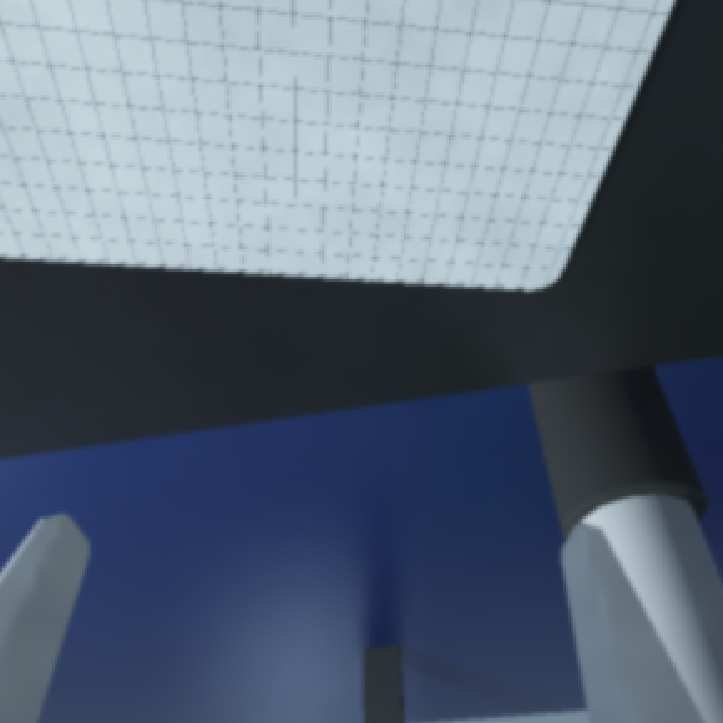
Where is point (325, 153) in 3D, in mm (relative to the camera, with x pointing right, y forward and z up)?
(-12, 223, 71)

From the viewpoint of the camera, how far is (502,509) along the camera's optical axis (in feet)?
6.06

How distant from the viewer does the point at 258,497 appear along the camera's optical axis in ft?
5.82

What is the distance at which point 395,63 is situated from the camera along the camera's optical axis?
202 millimetres

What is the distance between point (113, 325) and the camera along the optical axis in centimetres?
28.5

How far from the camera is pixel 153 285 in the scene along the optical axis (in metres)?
0.27

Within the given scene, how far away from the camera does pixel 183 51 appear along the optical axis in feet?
0.66

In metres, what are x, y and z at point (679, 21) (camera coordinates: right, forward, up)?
(0.097, 0.195, 0.102)

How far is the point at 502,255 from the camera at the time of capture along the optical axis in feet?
0.84

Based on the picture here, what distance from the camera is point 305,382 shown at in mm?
314

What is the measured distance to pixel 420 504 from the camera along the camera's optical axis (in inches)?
71.59
